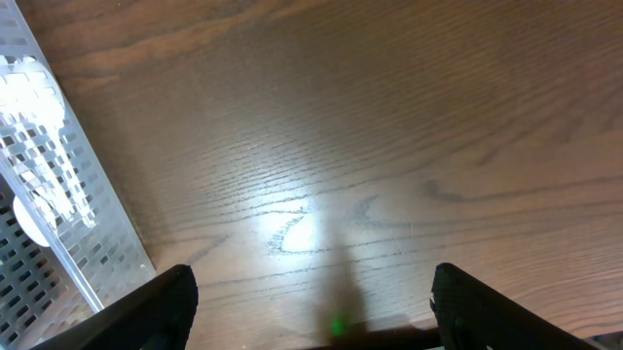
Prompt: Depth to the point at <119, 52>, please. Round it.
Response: The depth is 27cm.

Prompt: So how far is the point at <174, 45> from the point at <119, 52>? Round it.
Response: I get 5cm.

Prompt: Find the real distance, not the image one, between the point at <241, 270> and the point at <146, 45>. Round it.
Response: Just about 24cm.

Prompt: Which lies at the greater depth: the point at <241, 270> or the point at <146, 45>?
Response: The point at <241, 270>, it's more distant.

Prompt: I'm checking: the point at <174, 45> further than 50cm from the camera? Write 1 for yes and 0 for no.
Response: 0

